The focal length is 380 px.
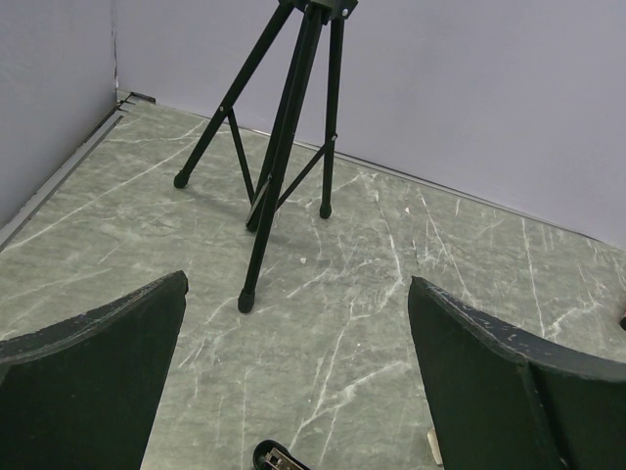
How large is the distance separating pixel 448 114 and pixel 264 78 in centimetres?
33.5

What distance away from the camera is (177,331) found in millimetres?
142

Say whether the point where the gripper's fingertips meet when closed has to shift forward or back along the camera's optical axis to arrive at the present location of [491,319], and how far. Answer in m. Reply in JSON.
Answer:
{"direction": "back", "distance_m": 0.049}

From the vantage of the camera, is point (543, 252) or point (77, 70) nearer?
point (77, 70)

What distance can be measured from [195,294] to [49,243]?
17.1 cm

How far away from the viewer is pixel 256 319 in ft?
1.433

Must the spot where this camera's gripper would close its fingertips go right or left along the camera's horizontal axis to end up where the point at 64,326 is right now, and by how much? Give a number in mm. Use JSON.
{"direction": "left", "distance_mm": 54}

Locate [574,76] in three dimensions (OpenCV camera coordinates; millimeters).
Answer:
(436, -266, 628)

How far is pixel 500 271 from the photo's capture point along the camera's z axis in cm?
63.8

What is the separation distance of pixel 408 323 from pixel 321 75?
1.438 feet

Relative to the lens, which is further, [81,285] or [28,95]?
[28,95]

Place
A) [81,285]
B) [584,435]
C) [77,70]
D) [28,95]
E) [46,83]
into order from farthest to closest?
[77,70]
[46,83]
[28,95]
[81,285]
[584,435]

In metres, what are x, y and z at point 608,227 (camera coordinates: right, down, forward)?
(0.645, -0.021, 0.822)

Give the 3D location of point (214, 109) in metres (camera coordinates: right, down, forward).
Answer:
(-0.180, -0.238, 0.708)

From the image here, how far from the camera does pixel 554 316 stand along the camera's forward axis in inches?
23.61

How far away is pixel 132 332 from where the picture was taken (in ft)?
0.344

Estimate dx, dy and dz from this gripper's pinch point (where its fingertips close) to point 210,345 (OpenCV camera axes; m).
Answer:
(-0.099, 0.095, 0.250)

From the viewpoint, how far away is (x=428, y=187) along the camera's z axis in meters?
0.758

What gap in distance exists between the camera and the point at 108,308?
0.340 ft

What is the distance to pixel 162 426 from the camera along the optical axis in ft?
1.098

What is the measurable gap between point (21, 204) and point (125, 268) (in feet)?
0.588

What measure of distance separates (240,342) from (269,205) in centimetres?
15.2

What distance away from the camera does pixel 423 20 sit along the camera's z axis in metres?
0.594

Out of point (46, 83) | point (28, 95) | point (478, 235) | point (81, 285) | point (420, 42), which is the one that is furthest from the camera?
point (478, 235)

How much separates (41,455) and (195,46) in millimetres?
681

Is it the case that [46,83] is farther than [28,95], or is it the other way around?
[46,83]

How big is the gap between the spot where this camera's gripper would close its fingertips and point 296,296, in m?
0.333
